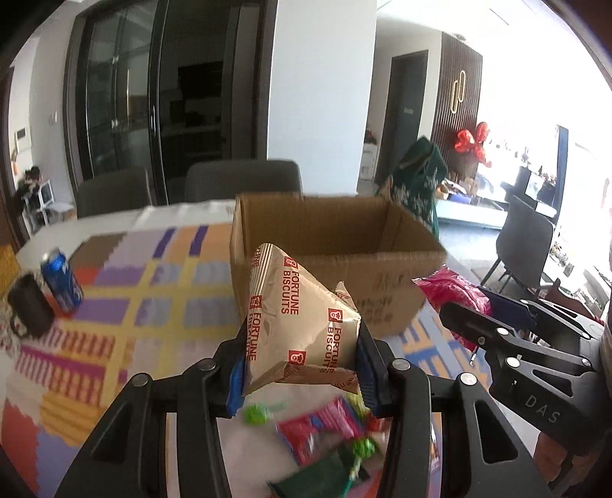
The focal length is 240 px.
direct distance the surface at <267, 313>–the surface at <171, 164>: 3.48 m
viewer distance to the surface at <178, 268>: 0.39 m
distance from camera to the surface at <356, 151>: 1.32 m
